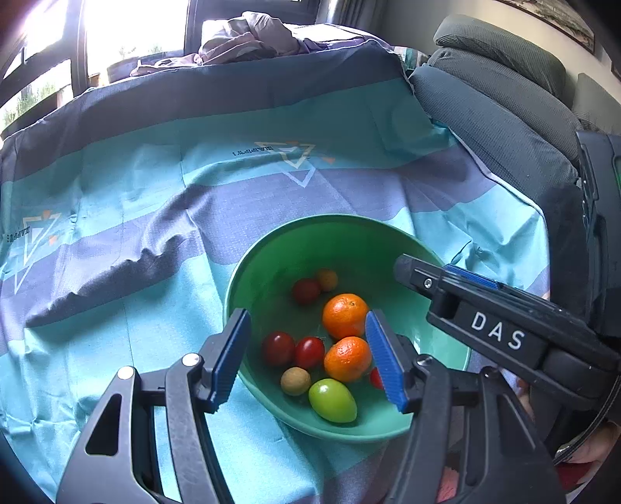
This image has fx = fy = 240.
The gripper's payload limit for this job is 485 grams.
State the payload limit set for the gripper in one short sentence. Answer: The payload limit is 485 grams.
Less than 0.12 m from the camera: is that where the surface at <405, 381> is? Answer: Yes.
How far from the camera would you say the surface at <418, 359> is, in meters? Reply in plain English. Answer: I'd say 0.074 m.
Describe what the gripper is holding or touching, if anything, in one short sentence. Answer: The gripper doesn't appear to be holding anything.
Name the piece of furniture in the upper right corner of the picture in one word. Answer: Sofa
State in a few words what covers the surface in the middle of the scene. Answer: A blue and purple striped cloth
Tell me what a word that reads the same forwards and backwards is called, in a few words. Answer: It is called a palindrome.
